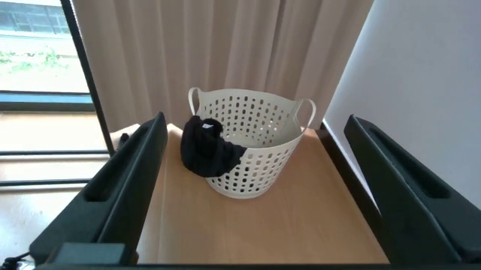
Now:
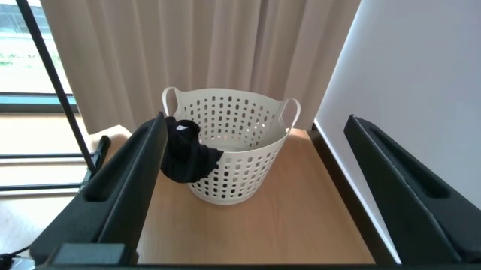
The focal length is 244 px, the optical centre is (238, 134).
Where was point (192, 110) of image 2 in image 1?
[210, 110]
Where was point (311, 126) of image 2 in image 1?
[320, 125]
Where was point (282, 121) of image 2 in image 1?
[297, 120]
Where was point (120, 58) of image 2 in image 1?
[144, 59]
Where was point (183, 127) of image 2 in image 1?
[209, 126]
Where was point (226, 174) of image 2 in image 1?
[247, 169]
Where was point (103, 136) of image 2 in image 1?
[123, 134]
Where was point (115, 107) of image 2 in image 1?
[135, 106]
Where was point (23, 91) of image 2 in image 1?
[45, 91]
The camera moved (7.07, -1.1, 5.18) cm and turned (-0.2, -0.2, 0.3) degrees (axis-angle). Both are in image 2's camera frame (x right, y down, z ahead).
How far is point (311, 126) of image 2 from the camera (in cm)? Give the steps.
Same point in image 1: (320, 125)
Lens distortion: small
With the camera's turn undone = (320, 125) rotated by (0.2, 0.2, -0.3) degrees = (321, 124)
Disparity in x = 321 − 311 = 10 px
Pixels from centre = 321 − 238 = 83 px
Depth = (focal length × move right − pixels from centre × move ahead) / disparity = (244 × 7.07 − 83 × 5.18) / 10 = (1725.08 − 429.94) / 10 = 1295.14 / 10 = 129.5 cm
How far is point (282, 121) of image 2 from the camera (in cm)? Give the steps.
Same point in image 1: (297, 120)
Lens distortion: small
With the camera's turn undone = (297, 120) rotated by (0.2, 0.2, -0.3) degrees = (298, 119)
Disparity in x = 298 − 282 = 16 px
Pixels from centre = 298 − 238 = 60 px
Depth = (focal length × move right − pixels from centre × move ahead) / disparity = (244 × 7.07 − 60 × 5.18) / 16 = (1725.08 − 310.8) / 16 = 1414.28 / 16 = 88.4 cm
